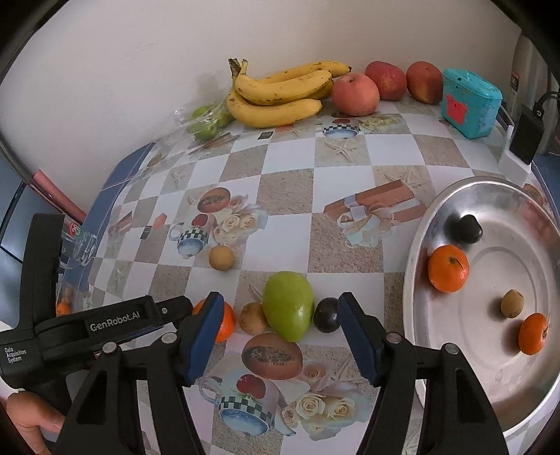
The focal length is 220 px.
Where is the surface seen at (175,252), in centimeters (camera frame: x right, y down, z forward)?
(-13.2, 1.6, 25.4)

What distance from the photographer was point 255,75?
347mm

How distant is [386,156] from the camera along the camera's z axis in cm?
21.5

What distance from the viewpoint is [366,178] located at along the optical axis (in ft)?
0.69

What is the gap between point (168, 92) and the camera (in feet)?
1.29

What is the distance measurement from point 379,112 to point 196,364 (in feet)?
1.19

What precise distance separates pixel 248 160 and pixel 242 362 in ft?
0.82

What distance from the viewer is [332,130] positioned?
263 mm

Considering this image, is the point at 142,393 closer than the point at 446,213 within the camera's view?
No

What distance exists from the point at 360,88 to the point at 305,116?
3.79 inches

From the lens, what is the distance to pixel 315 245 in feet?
0.64

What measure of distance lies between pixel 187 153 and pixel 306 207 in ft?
0.98

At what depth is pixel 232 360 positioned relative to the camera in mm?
167

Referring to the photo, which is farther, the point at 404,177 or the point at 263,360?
the point at 404,177

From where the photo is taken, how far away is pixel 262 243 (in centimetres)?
21.7

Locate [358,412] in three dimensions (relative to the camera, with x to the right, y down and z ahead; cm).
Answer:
(6.1, 13.0, 11.6)

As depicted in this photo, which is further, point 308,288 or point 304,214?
point 304,214

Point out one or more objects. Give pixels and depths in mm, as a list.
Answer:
- green mango [288,306]: 146 mm
- small brown fruit [252,318]: 159 mm
- metal tray [420,245]: 132 mm
